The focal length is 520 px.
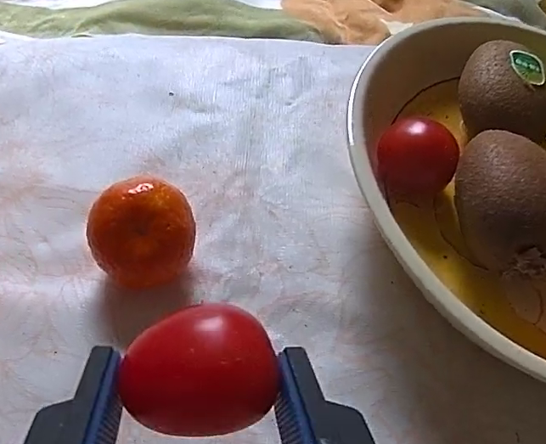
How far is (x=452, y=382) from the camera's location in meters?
0.171

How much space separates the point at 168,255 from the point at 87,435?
0.094m

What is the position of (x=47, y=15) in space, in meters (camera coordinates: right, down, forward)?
(-0.292, -0.280, 0.611)

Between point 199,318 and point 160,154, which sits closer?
point 199,318

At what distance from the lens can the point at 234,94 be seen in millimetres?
248

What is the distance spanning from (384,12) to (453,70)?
1.361 feet

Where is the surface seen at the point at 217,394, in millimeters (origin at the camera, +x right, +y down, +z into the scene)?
(-10, 34, 100)

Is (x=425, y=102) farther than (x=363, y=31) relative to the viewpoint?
No

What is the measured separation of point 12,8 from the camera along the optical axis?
0.620m

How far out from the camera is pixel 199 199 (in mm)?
211

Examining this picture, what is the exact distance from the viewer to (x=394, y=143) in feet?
0.646

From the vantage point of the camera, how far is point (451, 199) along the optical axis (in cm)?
21.1

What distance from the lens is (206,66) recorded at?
0.261 metres

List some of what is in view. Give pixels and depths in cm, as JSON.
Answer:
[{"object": "red tomato", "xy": [198, 370], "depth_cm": 10.0}, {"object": "small mandarin", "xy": [140, 232], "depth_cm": 16.9}, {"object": "bowl", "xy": [373, 195], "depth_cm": 17.3}]

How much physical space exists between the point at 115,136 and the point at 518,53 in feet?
0.627

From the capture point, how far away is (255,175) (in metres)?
0.219

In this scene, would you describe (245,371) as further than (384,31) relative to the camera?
No

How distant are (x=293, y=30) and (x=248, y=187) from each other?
39.9 centimetres
